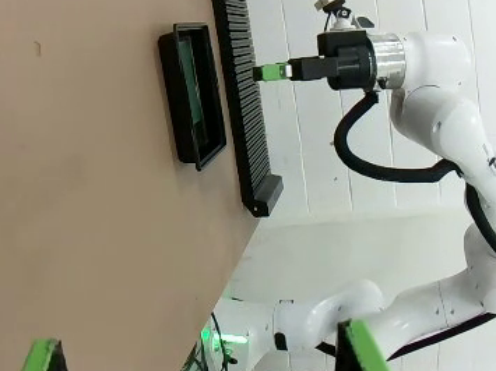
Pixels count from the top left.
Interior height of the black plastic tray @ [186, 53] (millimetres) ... 22
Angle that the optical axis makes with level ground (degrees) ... 14
